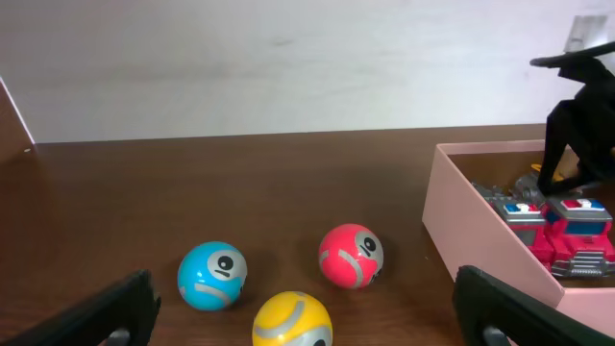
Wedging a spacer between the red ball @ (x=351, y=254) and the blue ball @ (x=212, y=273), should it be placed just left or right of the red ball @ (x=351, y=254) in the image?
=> Left
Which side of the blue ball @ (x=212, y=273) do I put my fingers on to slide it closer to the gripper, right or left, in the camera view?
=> Left
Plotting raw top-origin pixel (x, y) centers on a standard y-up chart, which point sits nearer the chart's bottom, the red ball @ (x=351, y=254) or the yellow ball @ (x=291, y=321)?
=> The red ball
